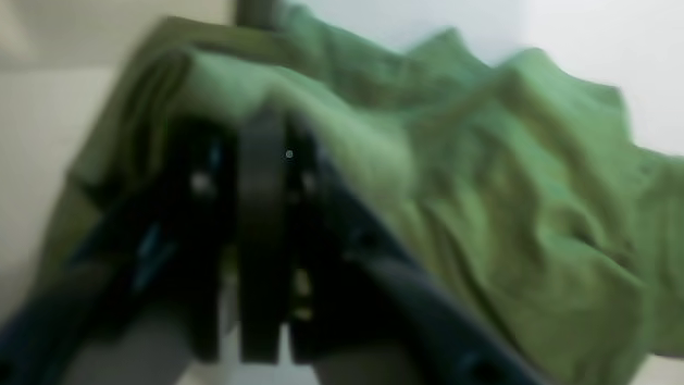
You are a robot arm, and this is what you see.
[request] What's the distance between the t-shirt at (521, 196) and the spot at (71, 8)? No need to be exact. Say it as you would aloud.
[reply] thirty-four centimetres
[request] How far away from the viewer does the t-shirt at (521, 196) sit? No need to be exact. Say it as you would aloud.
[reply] forty centimetres
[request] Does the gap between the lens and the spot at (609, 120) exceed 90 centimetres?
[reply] no
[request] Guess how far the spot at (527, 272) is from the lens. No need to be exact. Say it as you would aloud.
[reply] thirty-nine centimetres
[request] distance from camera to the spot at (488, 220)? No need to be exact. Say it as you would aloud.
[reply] forty centimetres
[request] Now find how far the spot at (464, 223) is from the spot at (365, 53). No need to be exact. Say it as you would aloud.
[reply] fourteen centimetres
